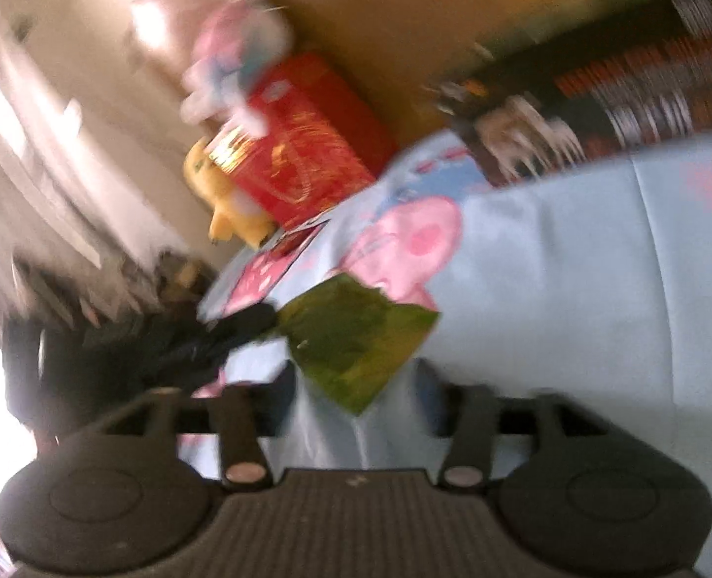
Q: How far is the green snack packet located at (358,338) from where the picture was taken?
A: 7.3 in
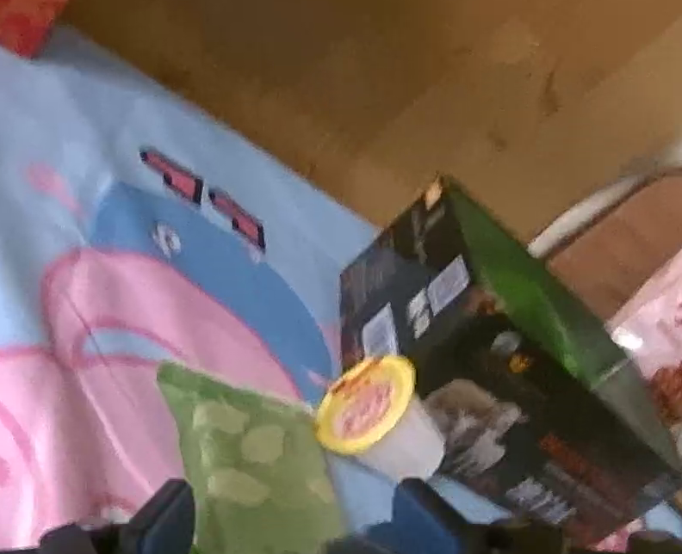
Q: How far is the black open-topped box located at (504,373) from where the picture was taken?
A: 10.3 in
